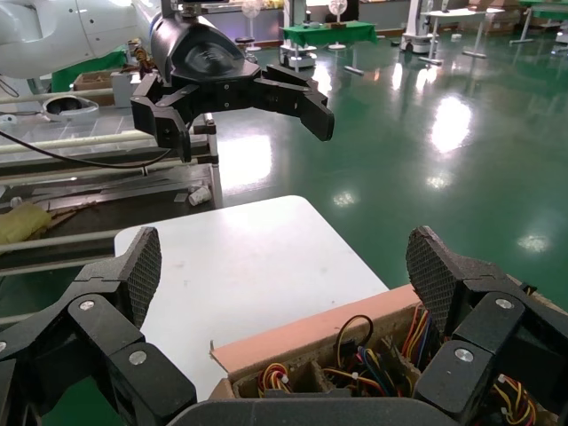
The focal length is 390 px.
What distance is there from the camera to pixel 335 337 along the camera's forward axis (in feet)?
1.38

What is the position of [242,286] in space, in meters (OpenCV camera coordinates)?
(-0.095, 0.167, 0.875)

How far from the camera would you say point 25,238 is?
140.6 cm

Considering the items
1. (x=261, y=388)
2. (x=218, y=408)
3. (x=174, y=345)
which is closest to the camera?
(x=218, y=408)

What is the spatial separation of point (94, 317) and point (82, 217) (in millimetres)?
1689

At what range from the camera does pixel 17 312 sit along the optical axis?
1.63 meters

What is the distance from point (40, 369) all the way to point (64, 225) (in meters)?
1.67

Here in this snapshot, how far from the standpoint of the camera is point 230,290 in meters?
0.86

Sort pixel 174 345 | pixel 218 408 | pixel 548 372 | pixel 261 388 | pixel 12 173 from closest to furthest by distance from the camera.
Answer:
pixel 218 408 → pixel 548 372 → pixel 261 388 → pixel 174 345 → pixel 12 173

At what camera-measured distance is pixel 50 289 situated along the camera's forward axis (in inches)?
69.26

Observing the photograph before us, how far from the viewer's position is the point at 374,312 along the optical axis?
45.1 centimetres

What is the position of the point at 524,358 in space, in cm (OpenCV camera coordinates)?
(5.9, 3.6, 9.8)

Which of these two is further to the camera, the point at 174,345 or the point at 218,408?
the point at 174,345

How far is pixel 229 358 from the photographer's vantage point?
1.380ft

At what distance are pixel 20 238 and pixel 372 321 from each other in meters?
1.45

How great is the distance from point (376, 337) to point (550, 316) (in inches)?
14.24

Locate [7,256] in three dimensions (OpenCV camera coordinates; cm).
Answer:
(-103.2, 16.4, 136.4)

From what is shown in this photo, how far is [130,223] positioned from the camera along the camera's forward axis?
154.7 cm

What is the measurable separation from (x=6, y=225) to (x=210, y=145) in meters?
0.85

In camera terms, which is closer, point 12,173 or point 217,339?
point 217,339

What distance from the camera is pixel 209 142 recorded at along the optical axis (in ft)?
4.26

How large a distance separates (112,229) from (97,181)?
0.45 metres

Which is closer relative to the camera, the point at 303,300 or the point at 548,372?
the point at 548,372
